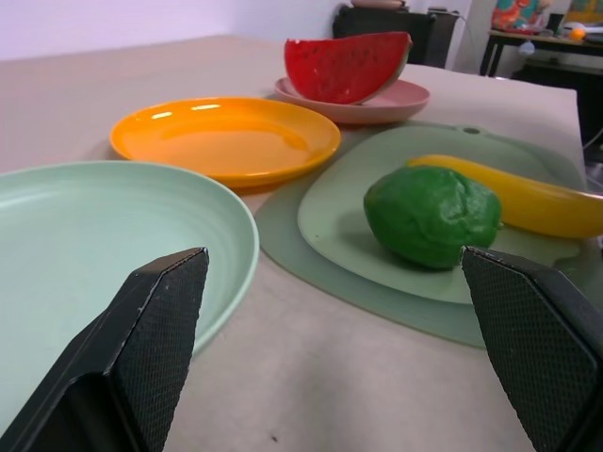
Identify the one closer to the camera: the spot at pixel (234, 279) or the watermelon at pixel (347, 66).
the spot at pixel (234, 279)

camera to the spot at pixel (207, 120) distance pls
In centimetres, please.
approximately 37.9 cm

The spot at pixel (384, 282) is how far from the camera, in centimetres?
approximately 19.0 cm

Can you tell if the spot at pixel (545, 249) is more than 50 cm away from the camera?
nope

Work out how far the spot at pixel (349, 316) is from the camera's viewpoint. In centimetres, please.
approximately 17.5 cm

